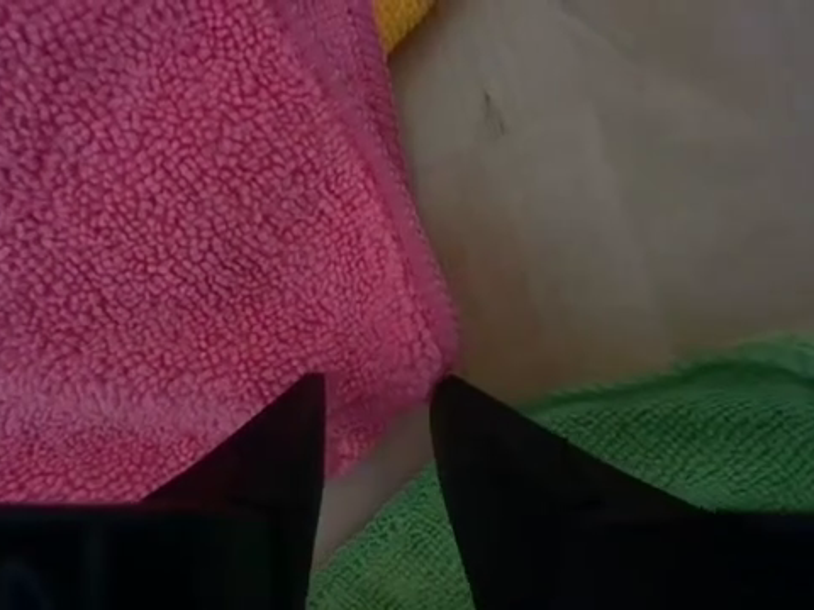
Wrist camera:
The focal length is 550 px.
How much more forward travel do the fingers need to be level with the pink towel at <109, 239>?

19 mm

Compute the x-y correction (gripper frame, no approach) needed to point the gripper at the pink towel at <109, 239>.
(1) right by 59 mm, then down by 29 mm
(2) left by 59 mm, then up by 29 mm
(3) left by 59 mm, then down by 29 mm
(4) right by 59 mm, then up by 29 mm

(2)

